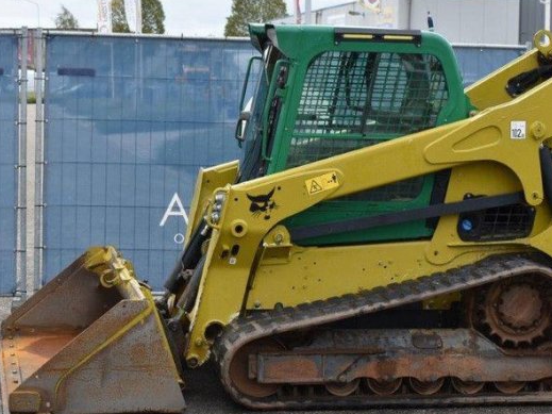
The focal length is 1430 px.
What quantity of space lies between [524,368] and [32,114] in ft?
18.8

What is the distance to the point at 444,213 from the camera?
932 centimetres

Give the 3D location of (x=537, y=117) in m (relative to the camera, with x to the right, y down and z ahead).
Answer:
(1.70, -0.58, 9.25)

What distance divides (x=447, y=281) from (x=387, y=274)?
0.40 meters

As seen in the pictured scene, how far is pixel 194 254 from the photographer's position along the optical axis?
393 inches

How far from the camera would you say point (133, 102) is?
13.0m

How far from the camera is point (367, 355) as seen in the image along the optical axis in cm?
910

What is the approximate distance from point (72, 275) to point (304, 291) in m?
2.13

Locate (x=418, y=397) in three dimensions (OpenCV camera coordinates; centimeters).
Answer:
(92, 124, 923)

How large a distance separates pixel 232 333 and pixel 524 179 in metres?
2.17

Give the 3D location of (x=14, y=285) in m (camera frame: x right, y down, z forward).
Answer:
(-2.36, 0.71, 12.97)

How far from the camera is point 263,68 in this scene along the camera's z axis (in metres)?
9.87

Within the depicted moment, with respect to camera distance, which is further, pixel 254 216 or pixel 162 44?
pixel 162 44

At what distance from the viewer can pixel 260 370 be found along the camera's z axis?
8.99 metres

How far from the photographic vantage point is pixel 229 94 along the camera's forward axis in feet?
42.9

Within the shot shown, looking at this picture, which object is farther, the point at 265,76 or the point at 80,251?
the point at 80,251

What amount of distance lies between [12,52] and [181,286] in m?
3.63

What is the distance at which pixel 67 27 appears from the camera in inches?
3001

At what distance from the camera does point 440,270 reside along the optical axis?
9.38m

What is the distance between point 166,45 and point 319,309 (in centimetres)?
465

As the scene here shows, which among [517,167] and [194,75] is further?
[194,75]
